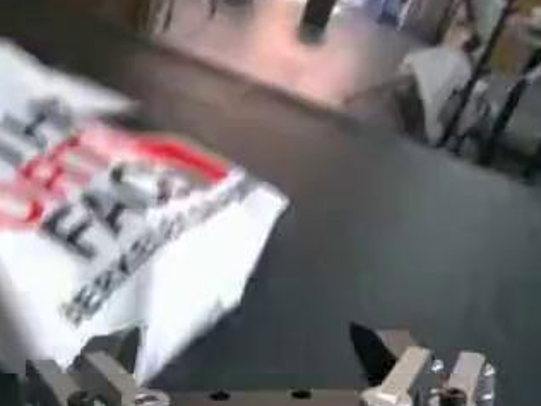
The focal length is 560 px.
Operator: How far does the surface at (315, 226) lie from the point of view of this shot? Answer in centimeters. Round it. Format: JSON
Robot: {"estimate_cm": 35}
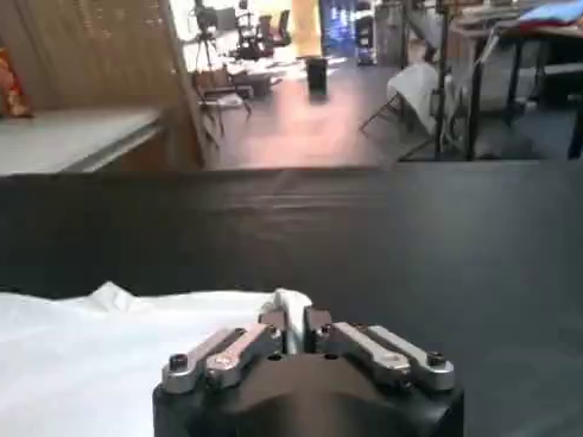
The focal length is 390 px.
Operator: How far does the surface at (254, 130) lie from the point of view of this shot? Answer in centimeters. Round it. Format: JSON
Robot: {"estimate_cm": 391}
